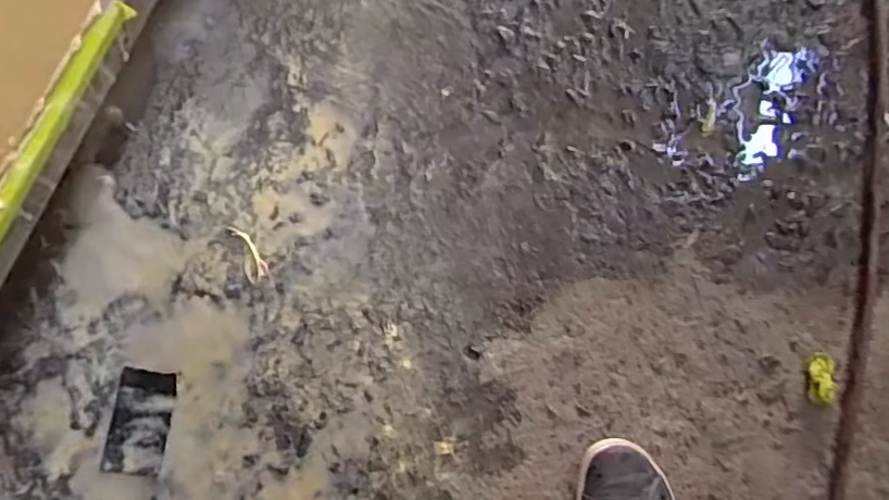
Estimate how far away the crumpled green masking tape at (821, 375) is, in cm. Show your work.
Edge pixels: (819, 352), (822, 405)
Actual span ~ 6.1 cm
Span in pixels = sqrt((822 - 819)**2 + (405 - 352)**2) = 53 px
Focal length ~ 650 px
Depth = focal length * actual span / span in pixels = 650 * 6.1 / 53 = 74.8 cm
